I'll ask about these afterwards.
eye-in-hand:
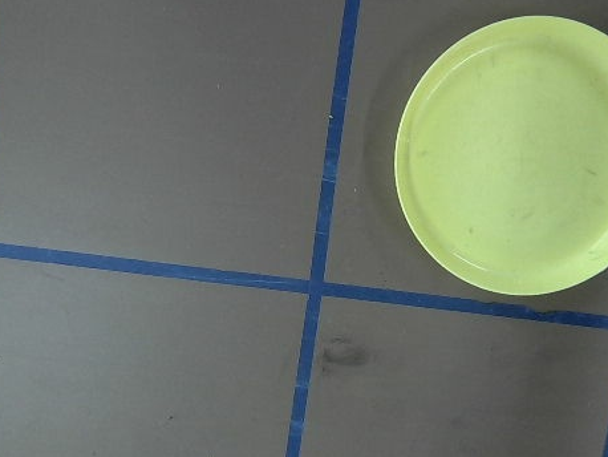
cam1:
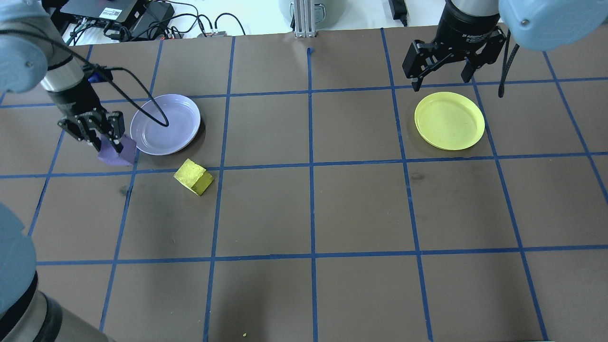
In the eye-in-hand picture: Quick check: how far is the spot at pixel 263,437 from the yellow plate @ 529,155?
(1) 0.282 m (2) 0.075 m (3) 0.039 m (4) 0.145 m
1
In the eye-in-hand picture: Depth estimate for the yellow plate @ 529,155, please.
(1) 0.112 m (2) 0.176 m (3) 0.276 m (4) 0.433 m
4
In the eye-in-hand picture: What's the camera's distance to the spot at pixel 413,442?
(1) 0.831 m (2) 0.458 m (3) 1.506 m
2
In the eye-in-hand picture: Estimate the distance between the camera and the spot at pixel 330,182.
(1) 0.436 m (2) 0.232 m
1
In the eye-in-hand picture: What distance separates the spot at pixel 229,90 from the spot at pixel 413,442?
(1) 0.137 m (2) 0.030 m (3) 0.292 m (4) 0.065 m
3
